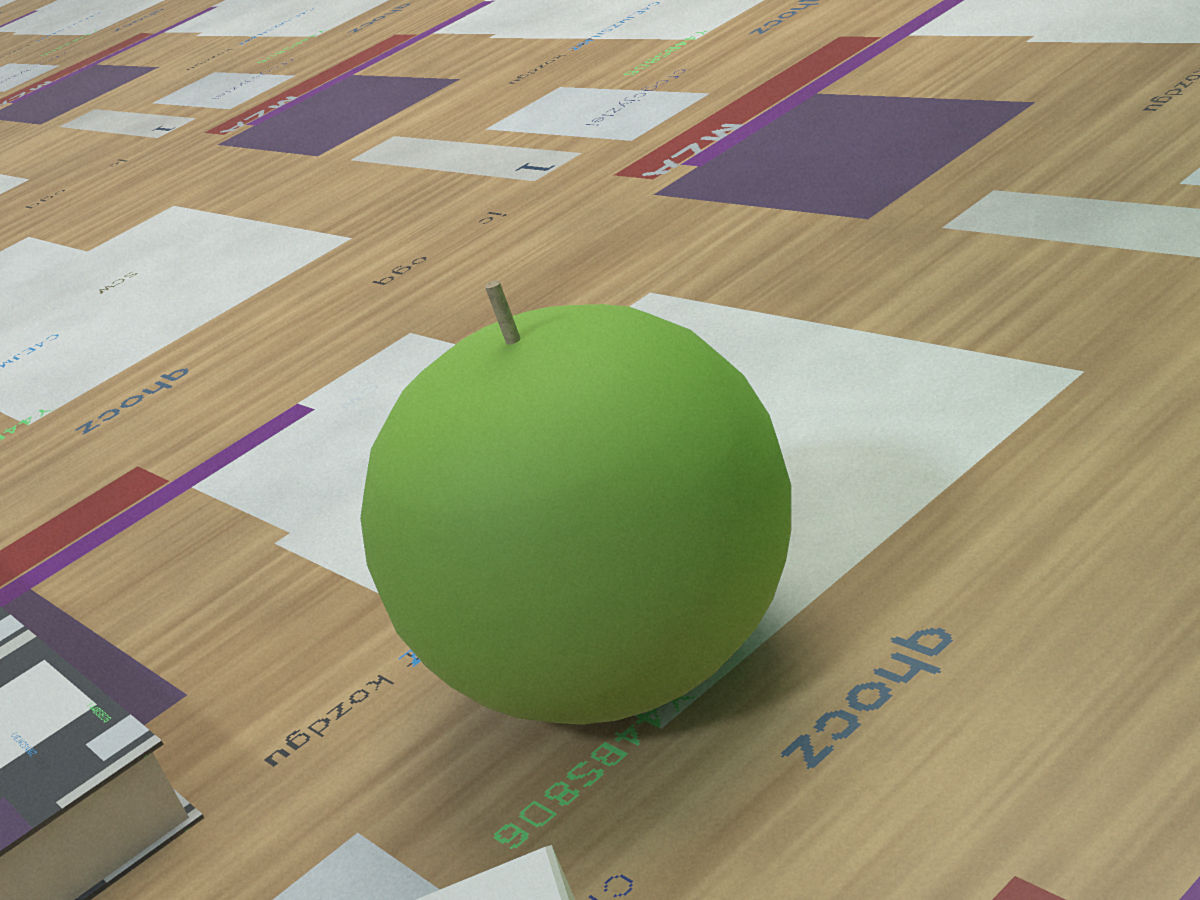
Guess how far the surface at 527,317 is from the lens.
Roughly 27.7 centimetres.
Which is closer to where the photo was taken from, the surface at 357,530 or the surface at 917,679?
The surface at 917,679.
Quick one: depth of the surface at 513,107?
Roughly 62.5 centimetres.
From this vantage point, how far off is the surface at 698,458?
Roughly 25.4 centimetres.
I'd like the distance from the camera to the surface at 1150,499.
Roughly 29.4 centimetres.
